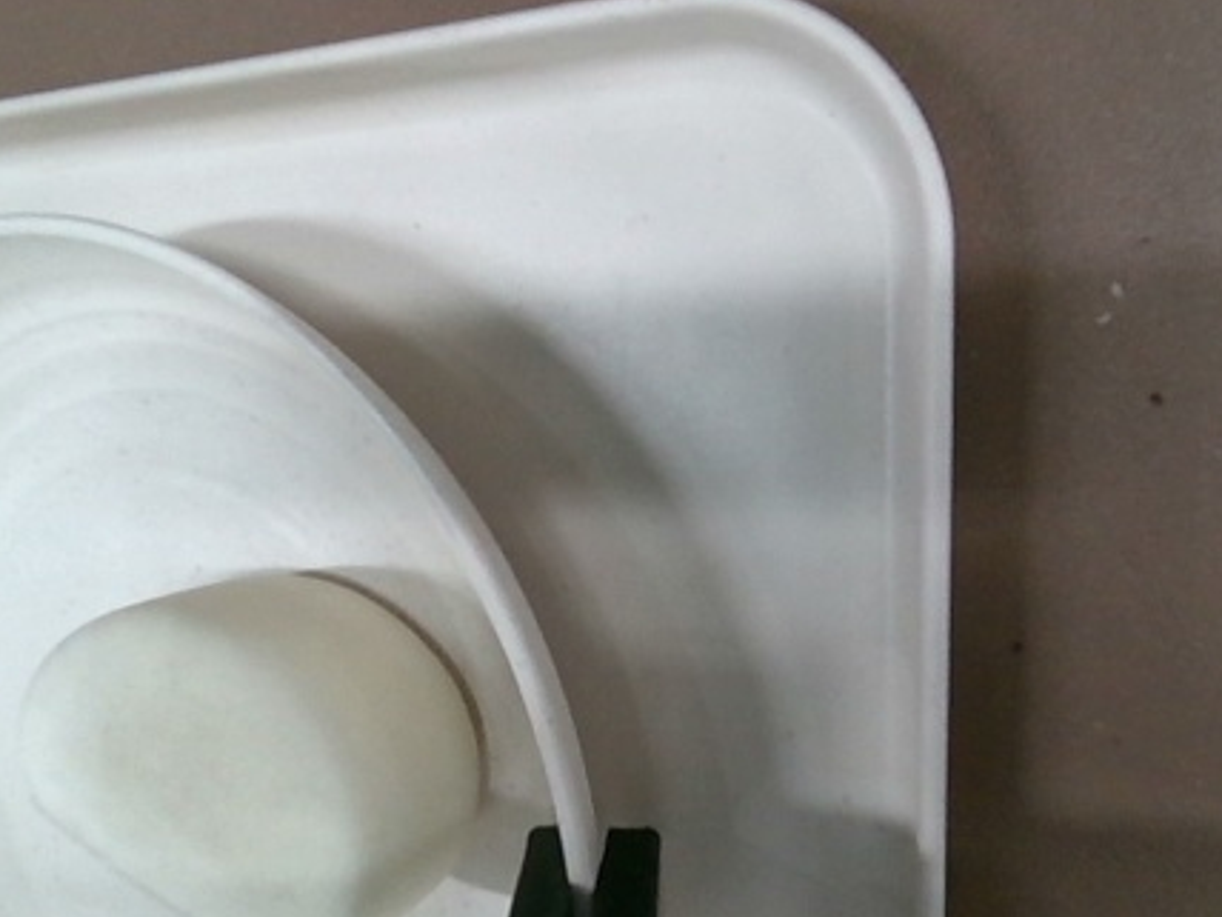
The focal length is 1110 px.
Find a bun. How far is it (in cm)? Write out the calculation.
Position in the image: (249, 755)
Edge pixels: (100, 621), (436, 878)
Size in the image = √((436 - 100)² + (878 - 621)²) = 423 px
True size ≈ 6.1 cm
Distance from the camera = focal length × true size / size in the image = 1110 × 6.1 / 423 = 16.0 cm
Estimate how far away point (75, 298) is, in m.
0.179
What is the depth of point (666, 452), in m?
0.154
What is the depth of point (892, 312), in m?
0.140
